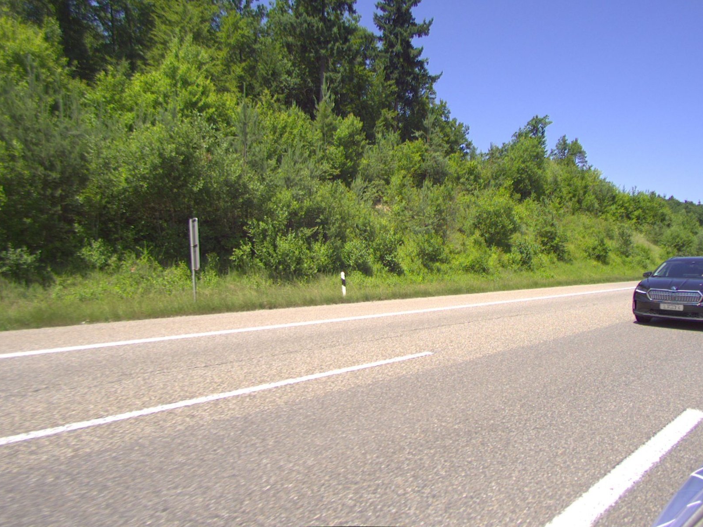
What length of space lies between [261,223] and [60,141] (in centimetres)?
699

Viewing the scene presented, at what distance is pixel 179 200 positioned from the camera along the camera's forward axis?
15717 millimetres

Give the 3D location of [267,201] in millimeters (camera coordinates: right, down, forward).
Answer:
(-4168, -2956, 21712)

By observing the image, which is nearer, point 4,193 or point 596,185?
point 4,193

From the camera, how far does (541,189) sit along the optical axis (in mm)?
50543

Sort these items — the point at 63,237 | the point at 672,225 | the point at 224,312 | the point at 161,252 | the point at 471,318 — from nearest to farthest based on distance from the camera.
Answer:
1. the point at 471,318
2. the point at 224,312
3. the point at 63,237
4. the point at 161,252
5. the point at 672,225

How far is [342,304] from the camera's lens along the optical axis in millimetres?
14193

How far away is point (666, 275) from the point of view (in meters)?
10.6

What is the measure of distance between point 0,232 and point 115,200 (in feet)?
11.0

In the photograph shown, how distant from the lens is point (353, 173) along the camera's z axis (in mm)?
29275

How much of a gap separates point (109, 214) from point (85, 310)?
24.3 ft

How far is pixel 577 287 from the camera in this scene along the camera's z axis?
74.7 feet

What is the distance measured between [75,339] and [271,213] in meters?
11.7

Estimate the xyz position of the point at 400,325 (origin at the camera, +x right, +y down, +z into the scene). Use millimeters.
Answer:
(1090, 1322, 9730)

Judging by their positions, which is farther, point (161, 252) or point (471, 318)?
point (161, 252)

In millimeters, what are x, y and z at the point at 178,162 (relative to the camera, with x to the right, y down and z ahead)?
(-6418, -3599, 16169)

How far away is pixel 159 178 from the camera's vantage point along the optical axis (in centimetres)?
1493

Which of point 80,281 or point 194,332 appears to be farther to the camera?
point 80,281

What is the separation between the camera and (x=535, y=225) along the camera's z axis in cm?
3755

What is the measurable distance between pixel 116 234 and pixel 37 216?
266 centimetres

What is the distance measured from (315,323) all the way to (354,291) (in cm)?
579

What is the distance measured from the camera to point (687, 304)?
9.67 metres

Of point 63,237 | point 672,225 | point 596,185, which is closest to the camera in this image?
point 63,237
